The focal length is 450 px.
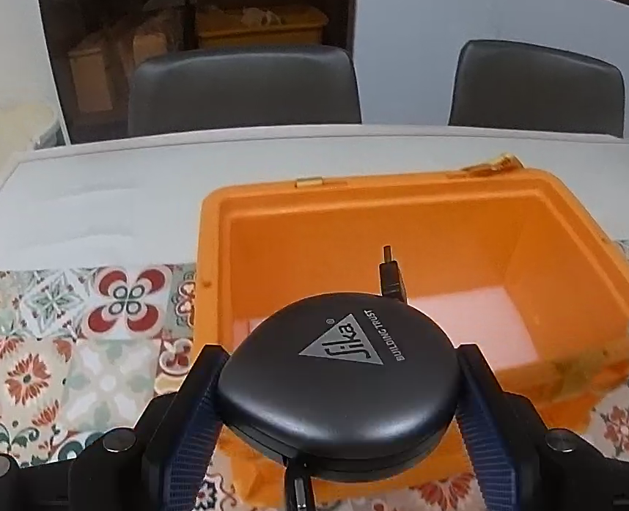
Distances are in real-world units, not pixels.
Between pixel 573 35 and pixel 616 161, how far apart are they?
61.8 centimetres

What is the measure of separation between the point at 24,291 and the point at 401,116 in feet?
3.324

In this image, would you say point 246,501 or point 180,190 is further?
point 180,190

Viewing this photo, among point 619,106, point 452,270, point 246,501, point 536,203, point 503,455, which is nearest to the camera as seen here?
point 503,455

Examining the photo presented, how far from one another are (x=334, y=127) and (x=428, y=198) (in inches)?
15.27

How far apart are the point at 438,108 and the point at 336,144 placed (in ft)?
2.075

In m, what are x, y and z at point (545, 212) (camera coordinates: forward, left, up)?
(0.346, -0.195, 0.036)

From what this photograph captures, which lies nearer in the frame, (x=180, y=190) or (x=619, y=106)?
(x=180, y=190)

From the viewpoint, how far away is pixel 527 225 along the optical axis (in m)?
0.373

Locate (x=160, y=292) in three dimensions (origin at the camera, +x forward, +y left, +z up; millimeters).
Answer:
(448, 160, -38)

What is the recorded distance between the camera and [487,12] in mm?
980

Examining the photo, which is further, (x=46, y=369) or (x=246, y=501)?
(x=46, y=369)

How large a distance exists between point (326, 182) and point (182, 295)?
0.204 metres

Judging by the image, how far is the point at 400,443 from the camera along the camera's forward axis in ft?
0.296

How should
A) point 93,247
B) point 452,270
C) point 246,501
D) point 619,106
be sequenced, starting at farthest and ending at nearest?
point 619,106, point 93,247, point 452,270, point 246,501

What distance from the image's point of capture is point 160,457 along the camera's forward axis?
7.2 centimetres

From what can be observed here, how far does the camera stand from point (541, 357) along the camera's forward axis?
36.8 centimetres

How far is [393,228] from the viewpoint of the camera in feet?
1.169

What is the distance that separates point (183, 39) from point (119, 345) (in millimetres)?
942

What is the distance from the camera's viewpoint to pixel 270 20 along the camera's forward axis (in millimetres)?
1121

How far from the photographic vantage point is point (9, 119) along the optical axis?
133.4 cm

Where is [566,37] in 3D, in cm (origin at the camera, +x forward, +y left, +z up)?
(102.4, -70.9, 61.8)

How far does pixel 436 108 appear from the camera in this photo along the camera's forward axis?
1.160 m
